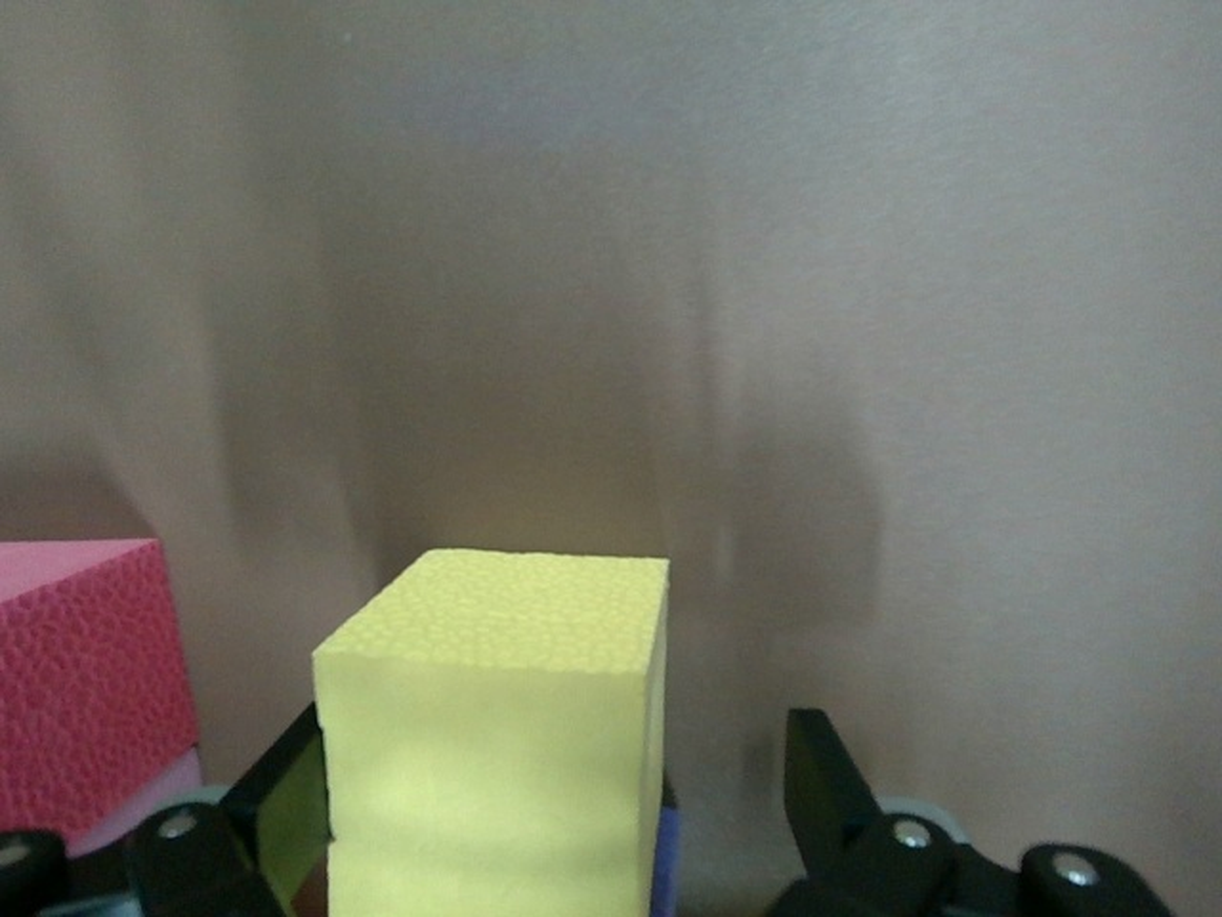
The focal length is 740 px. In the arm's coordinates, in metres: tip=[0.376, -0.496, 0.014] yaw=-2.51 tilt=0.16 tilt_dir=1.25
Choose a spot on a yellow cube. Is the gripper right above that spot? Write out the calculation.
Yellow cube: at (499, 747)
Going straight down, the gripper lands at: (570, 746)
Error right in the image ≈ -0.005 m
Error up in the image ≈ 0.021 m
Image right, in the arm's axes = (cos(yaw), sin(yaw)) = (cos(-2.51), sin(-2.51)) = (-0.807, -0.590)
Image up, in the arm's axes = (-sin(yaw), cos(yaw)) = (0.590, -0.807)
Move = error right × image right + error up × image up = -0.005 × (-0.807, -0.590) + 0.021 × (0.590, -0.807) = (0.016, -0.014) m
New position = tip + move = (0.376, -0.496) + (0.016, -0.014) = (0.392, -0.510) m
Length of the move = √(0.016² + (-0.014)²) = 0.021 m
Lined up (within 0.02 m)? 0.021 ≥ 0.02, so no
